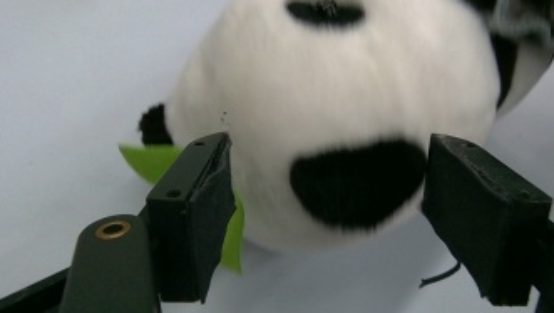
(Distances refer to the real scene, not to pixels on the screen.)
- What's the distance between the point at x=271, y=312 and the point at x=112, y=149?
- 12.2 cm
- Taking 48 cm as the threshold, is the point at x=30, y=20 beyond it from the camera?
- nope
- How far does the point at x=318, y=277 lie from the point of view of this shot?
- 18.5 cm
- Can you measure the point at x=30, y=20 to the point at x=372, y=106?
- 25.5 cm
